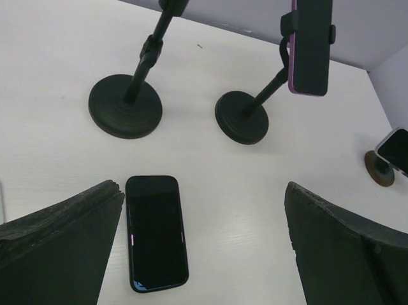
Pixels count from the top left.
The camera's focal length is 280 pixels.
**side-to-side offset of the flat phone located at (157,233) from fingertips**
My estimate is 67 mm to the left.

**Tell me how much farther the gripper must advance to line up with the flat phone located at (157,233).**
Looks like 69 mm.

